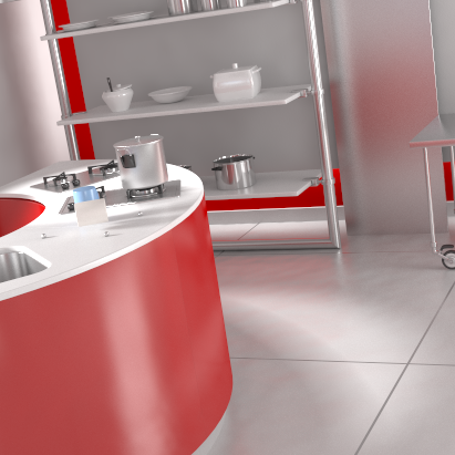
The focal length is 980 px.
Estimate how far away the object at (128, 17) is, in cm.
593.4
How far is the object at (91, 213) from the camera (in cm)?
328.4
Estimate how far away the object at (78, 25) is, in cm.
584.6
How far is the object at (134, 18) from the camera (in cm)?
566.0
